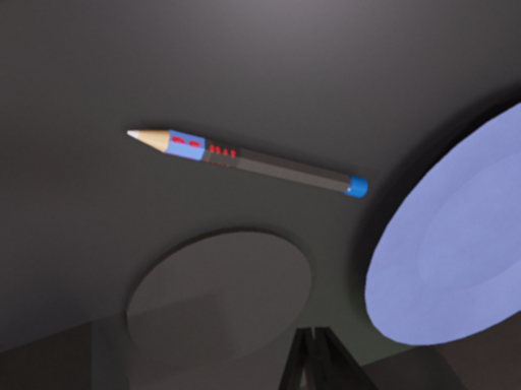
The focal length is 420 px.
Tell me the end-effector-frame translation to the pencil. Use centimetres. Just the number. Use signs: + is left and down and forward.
1.4, -1.8, 8.5
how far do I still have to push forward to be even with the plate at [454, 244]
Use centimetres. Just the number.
14.8
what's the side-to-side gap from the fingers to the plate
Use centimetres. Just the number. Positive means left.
-10.6
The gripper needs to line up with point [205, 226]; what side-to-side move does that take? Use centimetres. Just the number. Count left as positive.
3.4
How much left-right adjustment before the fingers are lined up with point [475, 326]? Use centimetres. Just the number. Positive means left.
-14.3
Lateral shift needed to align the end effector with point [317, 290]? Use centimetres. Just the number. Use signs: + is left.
-2.3
